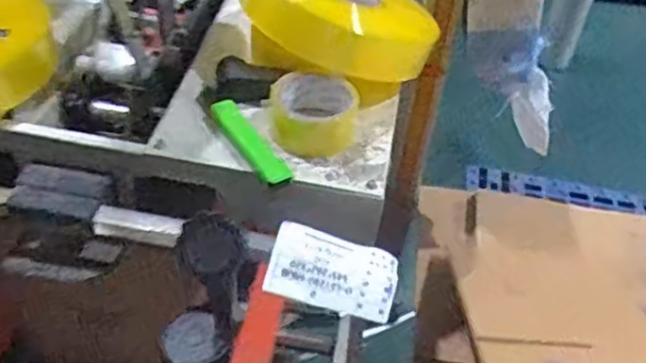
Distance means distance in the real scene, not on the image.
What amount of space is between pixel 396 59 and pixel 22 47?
427mm

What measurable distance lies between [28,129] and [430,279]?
0.558m

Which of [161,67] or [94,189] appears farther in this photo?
[161,67]

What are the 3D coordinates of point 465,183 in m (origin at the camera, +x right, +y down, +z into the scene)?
(0.400, 0.005, 1.971)

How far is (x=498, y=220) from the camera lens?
1.095m

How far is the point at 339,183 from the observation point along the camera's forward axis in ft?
2.364

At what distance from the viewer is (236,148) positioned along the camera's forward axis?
739 millimetres

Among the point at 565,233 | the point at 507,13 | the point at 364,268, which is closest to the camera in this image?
the point at 364,268

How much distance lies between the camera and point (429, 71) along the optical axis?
0.964 meters

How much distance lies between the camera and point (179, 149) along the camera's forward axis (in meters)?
0.738

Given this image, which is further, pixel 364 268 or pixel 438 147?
pixel 438 147

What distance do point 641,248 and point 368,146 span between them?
51.5cm

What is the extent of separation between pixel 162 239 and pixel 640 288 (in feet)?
2.157

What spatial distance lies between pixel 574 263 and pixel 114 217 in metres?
0.661

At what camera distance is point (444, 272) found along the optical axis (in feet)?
3.210

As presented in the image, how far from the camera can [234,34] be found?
90.1 cm

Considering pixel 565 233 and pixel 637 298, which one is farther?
pixel 565 233

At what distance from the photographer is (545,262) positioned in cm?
102.9

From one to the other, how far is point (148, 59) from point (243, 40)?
4.87 inches

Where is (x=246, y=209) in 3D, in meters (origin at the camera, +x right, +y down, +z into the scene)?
(-0.141, 0.052, 1.287)

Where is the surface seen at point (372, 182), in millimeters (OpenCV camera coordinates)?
(52, 1, 723)

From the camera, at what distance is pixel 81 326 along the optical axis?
108.6 centimetres

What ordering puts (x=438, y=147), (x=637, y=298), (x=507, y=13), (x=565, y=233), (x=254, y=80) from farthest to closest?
1. (x=438, y=147)
2. (x=565, y=233)
3. (x=637, y=298)
4. (x=507, y=13)
5. (x=254, y=80)
